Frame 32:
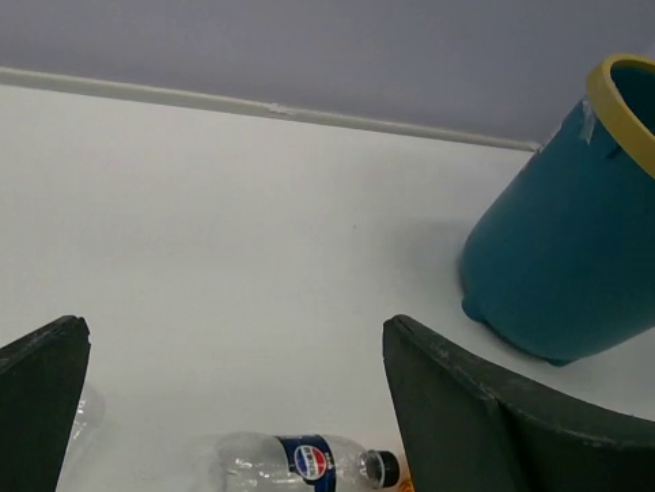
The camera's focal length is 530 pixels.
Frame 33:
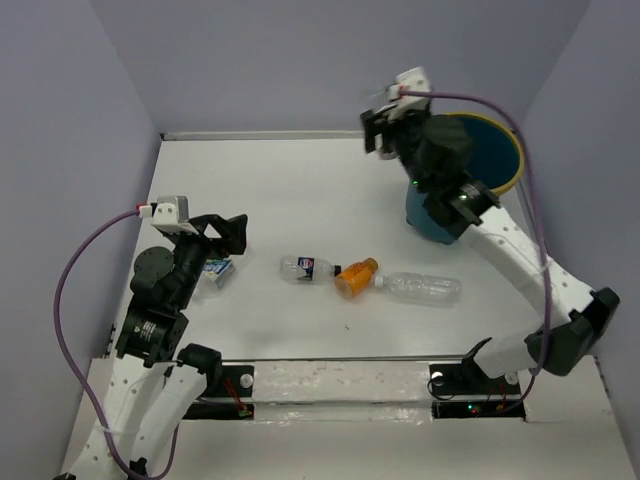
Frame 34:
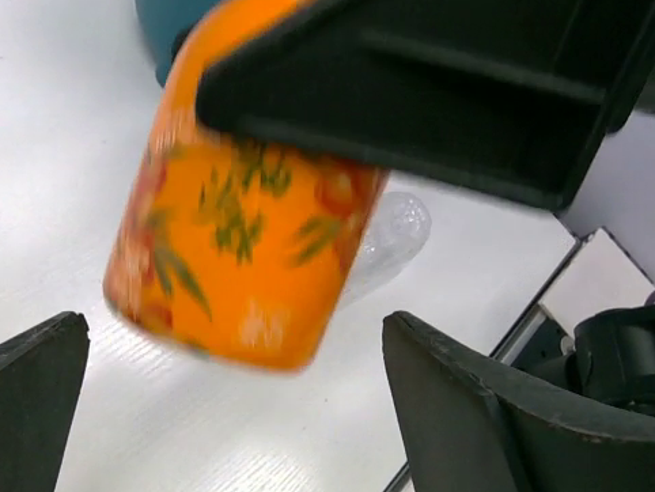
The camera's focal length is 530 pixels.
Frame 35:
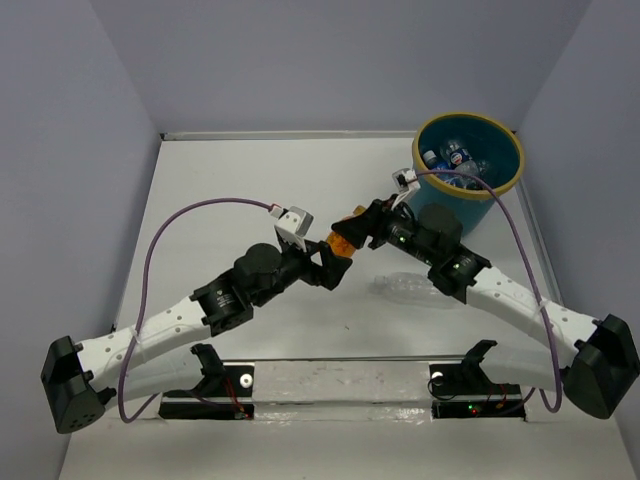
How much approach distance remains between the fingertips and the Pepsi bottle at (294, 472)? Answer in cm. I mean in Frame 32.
4.5

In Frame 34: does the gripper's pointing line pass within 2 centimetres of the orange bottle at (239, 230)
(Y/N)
N

